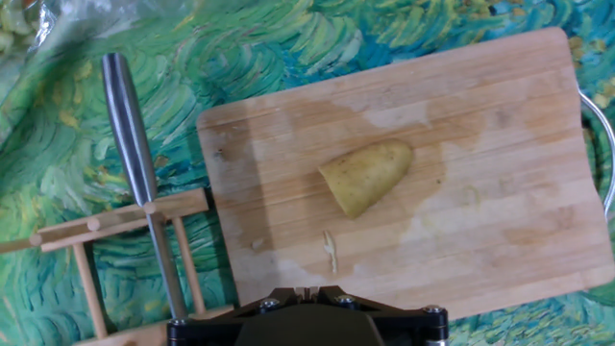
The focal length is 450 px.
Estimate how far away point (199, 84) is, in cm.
40.8
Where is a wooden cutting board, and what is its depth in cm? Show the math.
Pixel: (481, 239)
Opposite edges: (225, 237), (586, 153)
Span in the image = √((586 − 225)² + (237 − 153)²) = 371 px
Real span ≈ 31.7 cm
Distance = focal length × real span ÷ span in the image = 450 × 31.7 ÷ 371 = 38.5 cm
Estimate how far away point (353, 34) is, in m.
0.411
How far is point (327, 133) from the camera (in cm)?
39.4
